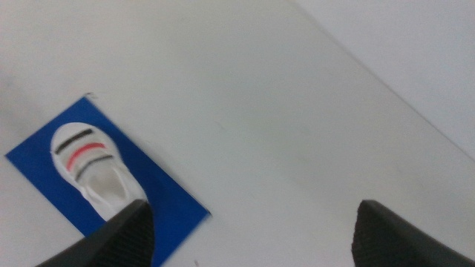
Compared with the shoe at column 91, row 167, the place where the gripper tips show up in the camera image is lower.
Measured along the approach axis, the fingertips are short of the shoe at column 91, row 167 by 7.6 inches.
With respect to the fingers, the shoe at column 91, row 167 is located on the left.
